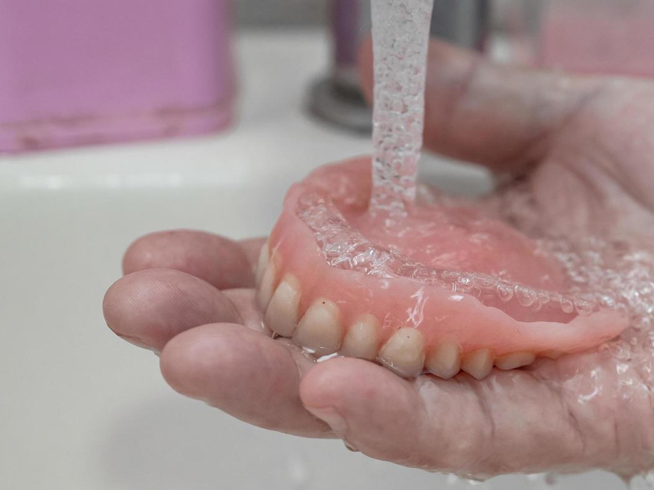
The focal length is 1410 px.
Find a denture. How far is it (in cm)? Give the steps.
Pixel: (417, 286)
Edges: (264, 247), (619, 333)
Size in pixels = sqrt((619 - 264)^2 + (333 - 247)^2) = 365 px
Physical size: about 5.8 cm
Distance from the camera = focal length * physical size / size in pixels = 1410 * 5.8 / 365 = 22.4 cm
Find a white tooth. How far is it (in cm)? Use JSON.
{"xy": [284, 307], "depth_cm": 22.1}
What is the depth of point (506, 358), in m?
0.226
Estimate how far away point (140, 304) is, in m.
0.209
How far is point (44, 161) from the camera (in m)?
0.306
